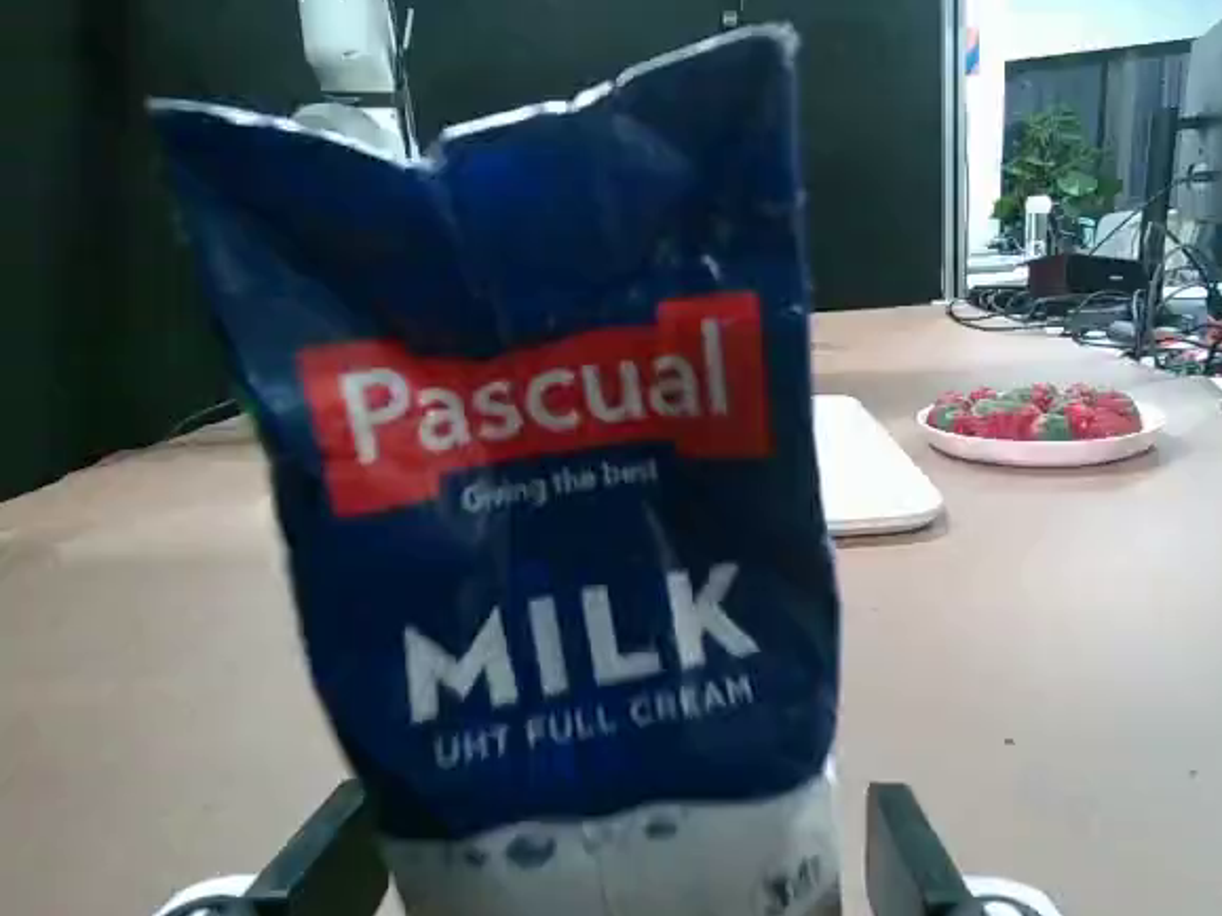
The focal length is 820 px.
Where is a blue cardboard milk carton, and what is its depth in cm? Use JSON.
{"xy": [549, 482], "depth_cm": 9.9}
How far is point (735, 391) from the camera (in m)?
0.10
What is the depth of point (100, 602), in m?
0.50
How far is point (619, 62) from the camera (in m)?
1.57
